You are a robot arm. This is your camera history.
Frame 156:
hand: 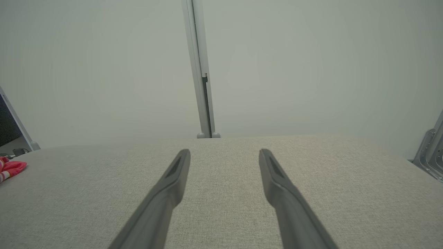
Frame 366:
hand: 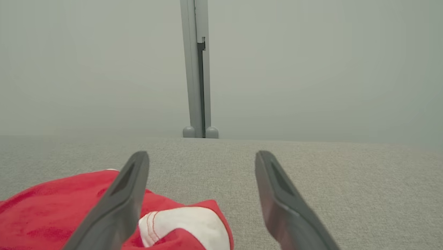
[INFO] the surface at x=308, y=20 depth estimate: 26 inches.
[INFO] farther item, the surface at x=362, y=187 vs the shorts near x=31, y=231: The surface at x=362, y=187.
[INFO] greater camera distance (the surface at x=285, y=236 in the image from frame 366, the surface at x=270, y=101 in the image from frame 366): The surface at x=270, y=101 in the image from frame 366.
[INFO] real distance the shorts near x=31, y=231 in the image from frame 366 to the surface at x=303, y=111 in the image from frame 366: 28 inches.
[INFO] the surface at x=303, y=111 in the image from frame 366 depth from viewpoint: 30 inches.
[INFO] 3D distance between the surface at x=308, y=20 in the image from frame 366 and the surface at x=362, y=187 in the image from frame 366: 18 inches.
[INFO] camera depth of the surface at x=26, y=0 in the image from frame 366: 28 inches.
